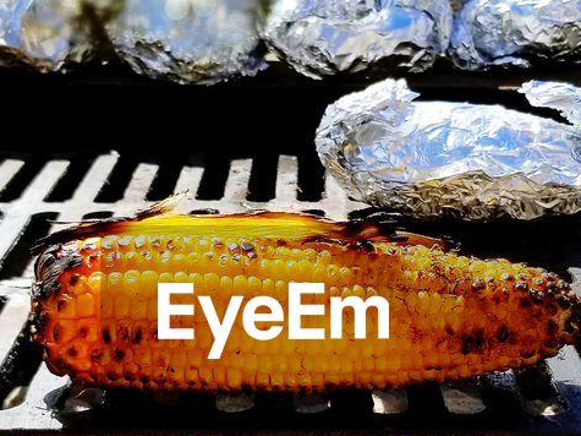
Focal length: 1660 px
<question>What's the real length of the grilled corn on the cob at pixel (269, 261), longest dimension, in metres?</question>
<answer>0.182 metres, roughly.</answer>
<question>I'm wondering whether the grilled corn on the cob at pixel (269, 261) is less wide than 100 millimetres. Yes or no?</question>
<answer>yes</answer>
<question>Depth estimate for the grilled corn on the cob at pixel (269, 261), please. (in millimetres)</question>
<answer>It's roughly 568 millimetres from the lens.</answer>
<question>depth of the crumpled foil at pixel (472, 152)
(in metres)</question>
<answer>0.640 metres, roughly.</answer>
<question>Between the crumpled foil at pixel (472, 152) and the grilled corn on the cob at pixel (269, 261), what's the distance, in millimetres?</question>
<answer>Just about 115 millimetres.</answer>
